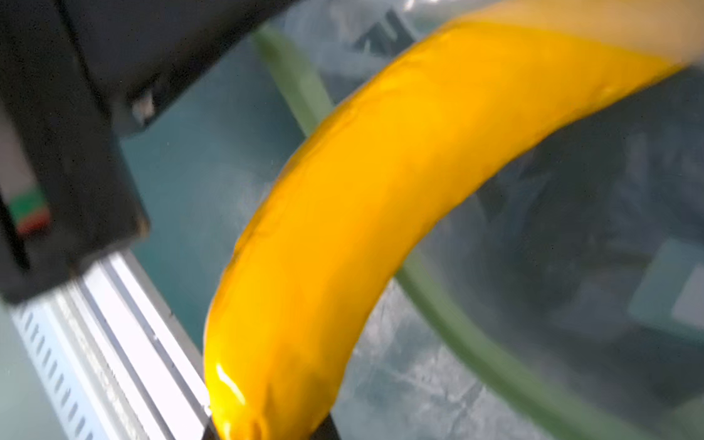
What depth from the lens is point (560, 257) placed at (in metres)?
0.158

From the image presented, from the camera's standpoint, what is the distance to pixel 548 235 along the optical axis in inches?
6.23

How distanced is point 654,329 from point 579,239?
3.0 cm

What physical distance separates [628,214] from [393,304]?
0.080 meters

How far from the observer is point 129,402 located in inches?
9.42

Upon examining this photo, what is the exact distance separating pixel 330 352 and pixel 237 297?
0.75 inches

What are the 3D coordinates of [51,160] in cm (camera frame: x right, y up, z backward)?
(-5.2, 1.0, -6.4)

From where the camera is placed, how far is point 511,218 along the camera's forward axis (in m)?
0.162

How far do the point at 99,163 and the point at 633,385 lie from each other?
162 millimetres

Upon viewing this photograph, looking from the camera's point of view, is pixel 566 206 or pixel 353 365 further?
pixel 353 365

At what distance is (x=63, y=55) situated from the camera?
0.207 ft

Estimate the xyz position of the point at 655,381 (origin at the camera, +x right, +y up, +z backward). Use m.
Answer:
(0.086, -0.044, -0.150)

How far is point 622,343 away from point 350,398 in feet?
0.313

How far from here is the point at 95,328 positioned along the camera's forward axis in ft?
0.823

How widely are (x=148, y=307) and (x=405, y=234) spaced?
0.656 feet

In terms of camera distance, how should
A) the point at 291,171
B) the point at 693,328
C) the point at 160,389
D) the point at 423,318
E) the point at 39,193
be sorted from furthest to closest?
the point at 160,389, the point at 423,318, the point at 693,328, the point at 291,171, the point at 39,193

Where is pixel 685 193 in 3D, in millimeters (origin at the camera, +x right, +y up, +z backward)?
(92, 7, -146)

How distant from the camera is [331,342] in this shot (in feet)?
0.256

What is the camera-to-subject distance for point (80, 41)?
67mm

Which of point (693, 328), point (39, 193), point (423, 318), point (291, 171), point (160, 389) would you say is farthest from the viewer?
point (160, 389)

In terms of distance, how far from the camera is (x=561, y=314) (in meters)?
0.158

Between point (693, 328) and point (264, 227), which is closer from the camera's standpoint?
point (264, 227)

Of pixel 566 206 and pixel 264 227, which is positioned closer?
pixel 264 227
